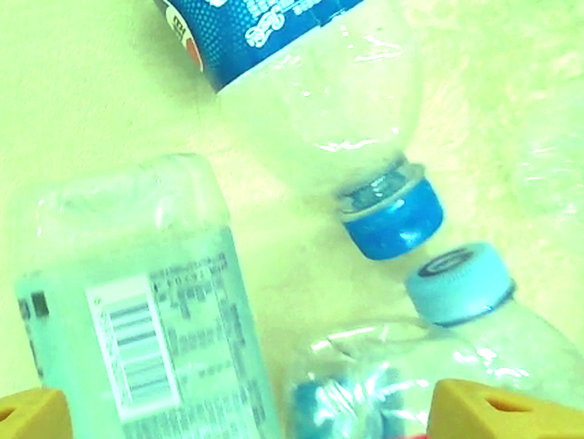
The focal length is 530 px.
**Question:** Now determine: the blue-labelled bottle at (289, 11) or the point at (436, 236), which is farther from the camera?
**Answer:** The point at (436, 236)

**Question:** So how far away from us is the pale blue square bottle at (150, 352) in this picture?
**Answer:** Roughly 4.9 inches

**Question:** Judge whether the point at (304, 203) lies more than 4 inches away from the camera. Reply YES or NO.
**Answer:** YES

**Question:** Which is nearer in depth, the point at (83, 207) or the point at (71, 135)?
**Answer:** The point at (83, 207)

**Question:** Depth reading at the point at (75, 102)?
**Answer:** Roughly 6.7 inches

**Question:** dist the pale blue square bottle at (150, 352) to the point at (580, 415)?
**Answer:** Roughly 3.4 inches

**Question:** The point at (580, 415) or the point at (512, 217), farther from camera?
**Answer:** The point at (512, 217)

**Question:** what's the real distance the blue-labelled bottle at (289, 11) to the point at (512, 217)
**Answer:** Roughly 5.1 inches

